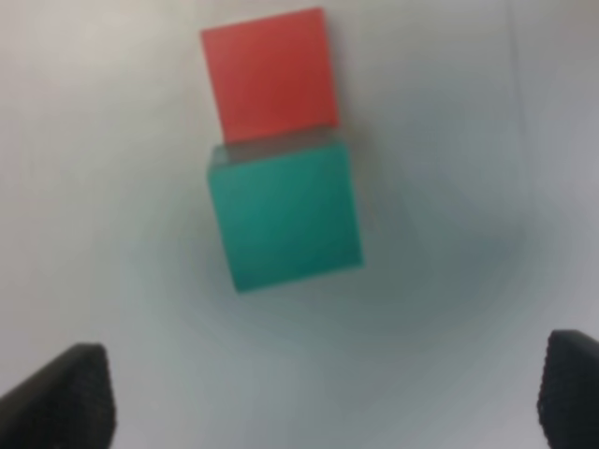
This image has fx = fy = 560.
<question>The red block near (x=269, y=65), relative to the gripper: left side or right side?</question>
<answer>left</answer>
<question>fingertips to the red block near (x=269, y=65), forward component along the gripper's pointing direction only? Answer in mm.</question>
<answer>89 millimeters</answer>
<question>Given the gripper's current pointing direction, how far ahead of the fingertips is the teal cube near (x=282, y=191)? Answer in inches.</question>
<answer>2.2 inches</answer>
